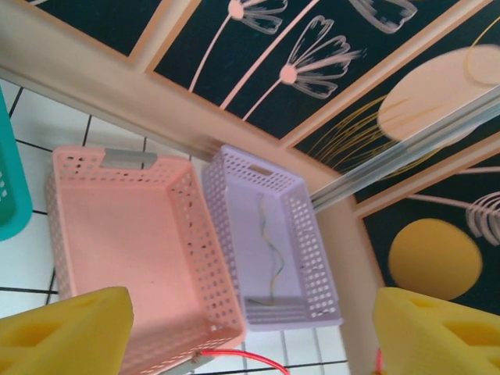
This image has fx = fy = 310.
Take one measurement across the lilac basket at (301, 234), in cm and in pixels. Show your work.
Physical span ≈ 34.2 cm
Opposite edges: (243, 152), (298, 328)
Span in pixels = sqrt((298 - 243)^2 + (328 - 152)^2) = 184 px
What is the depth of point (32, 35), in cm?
44.3
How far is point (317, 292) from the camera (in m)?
0.65
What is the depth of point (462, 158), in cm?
66.8
